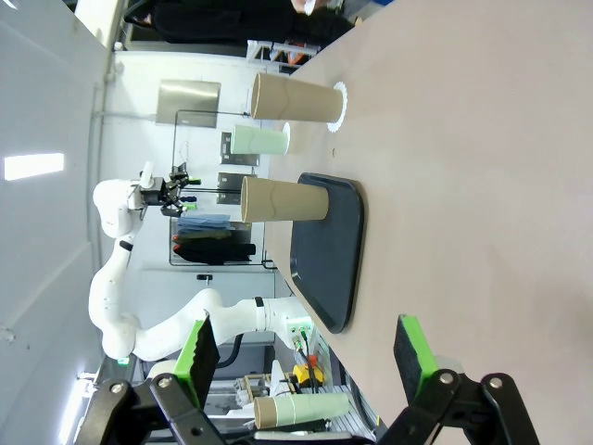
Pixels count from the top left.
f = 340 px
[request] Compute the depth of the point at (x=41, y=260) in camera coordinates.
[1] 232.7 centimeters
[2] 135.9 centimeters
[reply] [1]
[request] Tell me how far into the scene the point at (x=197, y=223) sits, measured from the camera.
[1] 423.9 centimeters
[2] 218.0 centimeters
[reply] [1]
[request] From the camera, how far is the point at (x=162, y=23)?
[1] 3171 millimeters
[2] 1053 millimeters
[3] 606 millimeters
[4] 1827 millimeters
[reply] [4]
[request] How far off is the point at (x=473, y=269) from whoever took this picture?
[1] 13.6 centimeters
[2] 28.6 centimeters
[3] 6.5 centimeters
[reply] [2]
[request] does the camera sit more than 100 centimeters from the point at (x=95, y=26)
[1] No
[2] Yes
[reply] [2]
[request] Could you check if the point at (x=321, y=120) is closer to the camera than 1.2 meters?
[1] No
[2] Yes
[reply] [2]
